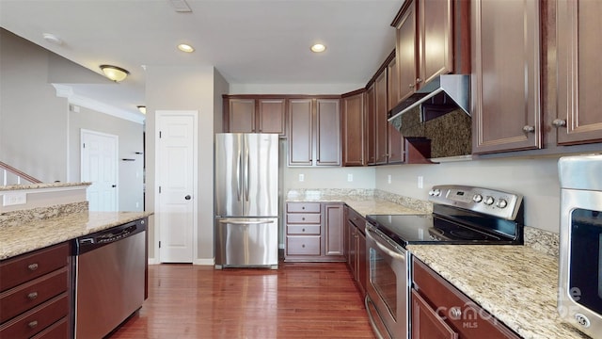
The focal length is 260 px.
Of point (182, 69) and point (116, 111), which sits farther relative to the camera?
point (116, 111)

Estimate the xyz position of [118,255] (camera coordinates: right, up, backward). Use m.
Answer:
(-1.36, -0.64, -1.98)

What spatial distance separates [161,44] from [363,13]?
7.02 ft

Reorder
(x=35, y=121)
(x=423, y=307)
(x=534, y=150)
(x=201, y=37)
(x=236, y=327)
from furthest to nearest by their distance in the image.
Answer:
1. (x=35, y=121)
2. (x=201, y=37)
3. (x=236, y=327)
4. (x=423, y=307)
5. (x=534, y=150)

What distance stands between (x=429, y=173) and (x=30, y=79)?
5970 mm

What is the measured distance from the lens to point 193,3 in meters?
2.12

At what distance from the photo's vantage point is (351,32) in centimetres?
257

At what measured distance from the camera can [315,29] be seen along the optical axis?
2520 mm

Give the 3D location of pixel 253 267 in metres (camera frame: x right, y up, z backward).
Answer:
(-0.61, -1.27, -3.42)

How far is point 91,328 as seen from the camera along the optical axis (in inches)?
68.2

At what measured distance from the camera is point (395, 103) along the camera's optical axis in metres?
2.33

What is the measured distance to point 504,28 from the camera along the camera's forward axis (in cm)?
108

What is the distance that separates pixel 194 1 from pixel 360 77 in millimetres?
2475

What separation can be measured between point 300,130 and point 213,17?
191cm

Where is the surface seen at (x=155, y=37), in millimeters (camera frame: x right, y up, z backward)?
(-1484, 1350, -2699)

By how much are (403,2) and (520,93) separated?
146cm

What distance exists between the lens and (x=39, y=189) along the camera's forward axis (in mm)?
1960

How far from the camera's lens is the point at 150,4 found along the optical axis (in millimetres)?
2141

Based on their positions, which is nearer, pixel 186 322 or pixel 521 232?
pixel 521 232

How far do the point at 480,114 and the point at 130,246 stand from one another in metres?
2.52

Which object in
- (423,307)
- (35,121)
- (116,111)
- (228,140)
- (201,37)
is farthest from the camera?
(116,111)

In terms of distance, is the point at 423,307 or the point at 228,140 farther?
the point at 228,140

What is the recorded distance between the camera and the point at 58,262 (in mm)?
1517
